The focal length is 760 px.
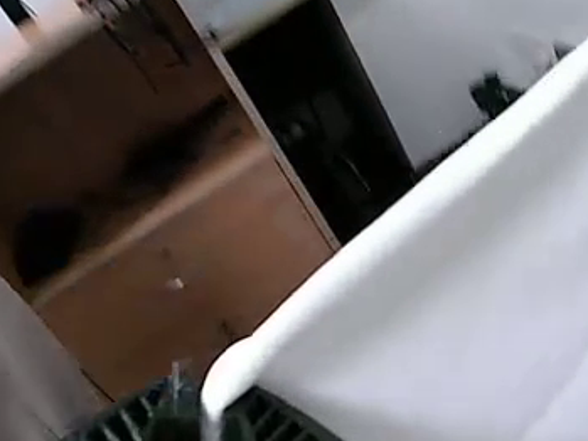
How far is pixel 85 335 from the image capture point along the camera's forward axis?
1278 mm

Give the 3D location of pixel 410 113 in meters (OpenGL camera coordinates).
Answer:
(0.264, 0.243, -1.796)

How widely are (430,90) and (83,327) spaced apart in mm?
954

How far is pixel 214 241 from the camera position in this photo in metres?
1.247

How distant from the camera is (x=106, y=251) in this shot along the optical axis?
47.92 inches

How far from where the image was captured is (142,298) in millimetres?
1269

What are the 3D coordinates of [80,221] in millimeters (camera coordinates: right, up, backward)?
(-388, -1, -1366)

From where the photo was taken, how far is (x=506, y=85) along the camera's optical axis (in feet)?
5.707

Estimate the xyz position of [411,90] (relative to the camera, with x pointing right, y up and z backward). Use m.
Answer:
(0.261, 0.290, -1.760)

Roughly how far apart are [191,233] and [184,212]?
4.0cm

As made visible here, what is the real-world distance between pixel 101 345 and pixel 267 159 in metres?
0.439

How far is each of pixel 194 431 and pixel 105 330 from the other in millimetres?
1216

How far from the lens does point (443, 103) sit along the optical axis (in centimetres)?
179.2

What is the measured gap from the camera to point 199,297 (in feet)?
4.237

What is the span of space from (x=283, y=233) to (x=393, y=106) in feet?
2.069

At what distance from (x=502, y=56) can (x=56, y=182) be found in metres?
0.992

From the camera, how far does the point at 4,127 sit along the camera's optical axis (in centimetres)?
131.1

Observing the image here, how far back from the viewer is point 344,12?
1.627 metres
